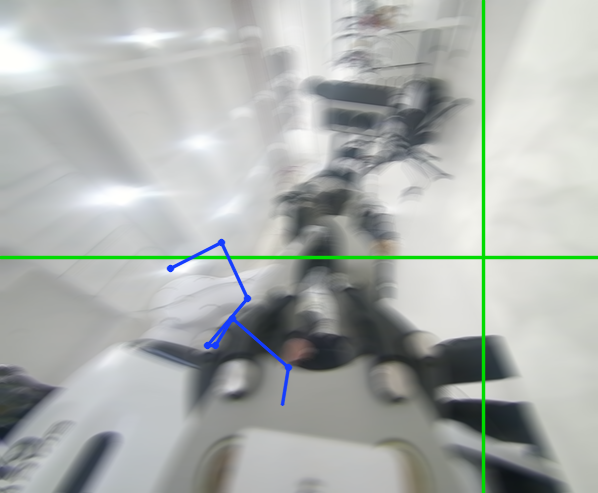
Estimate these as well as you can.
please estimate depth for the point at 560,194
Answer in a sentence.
Looking through the camera, the point at 560,194 is about 0.6 feet away.
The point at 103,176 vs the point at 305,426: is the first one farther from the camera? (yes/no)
Yes.
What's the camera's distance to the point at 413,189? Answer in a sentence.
Relative to the camera, the point at 413,189 sits at a depth of 10.3 feet.
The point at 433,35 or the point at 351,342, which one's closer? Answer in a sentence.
Depth-wise, of the point at 351,342 and the point at 433,35, the nearer is the point at 351,342.
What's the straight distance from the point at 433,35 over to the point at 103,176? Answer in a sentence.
distance from the point at 433,35 to the point at 103,176 is roughly 15.4 feet
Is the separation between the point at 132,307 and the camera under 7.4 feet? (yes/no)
No.
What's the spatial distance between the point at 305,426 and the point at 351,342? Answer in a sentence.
The estimated distance from the point at 351,342 to the point at 305,426 is 0.1 feet.
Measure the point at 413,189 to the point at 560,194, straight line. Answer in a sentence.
The distance of the point at 413,189 from the point at 560,194 is about 10.6 feet.
